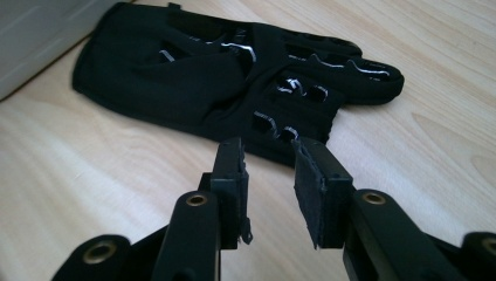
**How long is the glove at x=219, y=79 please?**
18.7 cm

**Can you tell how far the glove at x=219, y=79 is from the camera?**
17.2 cm

